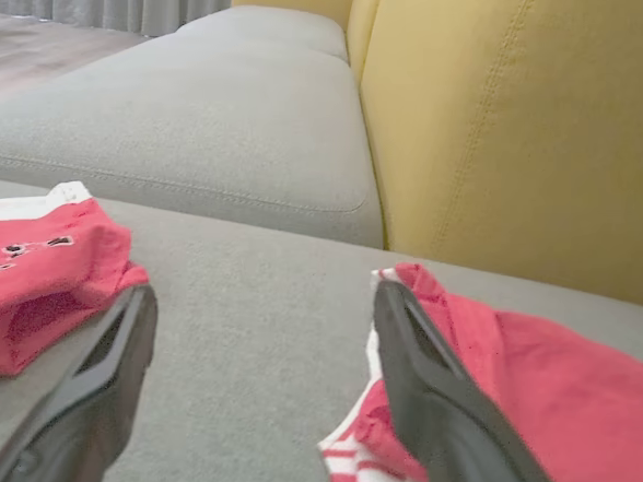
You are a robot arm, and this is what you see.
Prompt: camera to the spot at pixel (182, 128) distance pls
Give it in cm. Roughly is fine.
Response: Approximately 67 cm.

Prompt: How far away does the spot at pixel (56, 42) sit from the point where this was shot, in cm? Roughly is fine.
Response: I'd say 291 cm.

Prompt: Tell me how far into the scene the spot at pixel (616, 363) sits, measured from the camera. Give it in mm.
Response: Looks like 274 mm.

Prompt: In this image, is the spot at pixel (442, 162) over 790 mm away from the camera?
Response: No

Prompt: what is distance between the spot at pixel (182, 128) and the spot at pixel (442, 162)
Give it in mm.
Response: Roughly 320 mm.

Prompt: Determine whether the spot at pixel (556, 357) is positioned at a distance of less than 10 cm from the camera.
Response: No

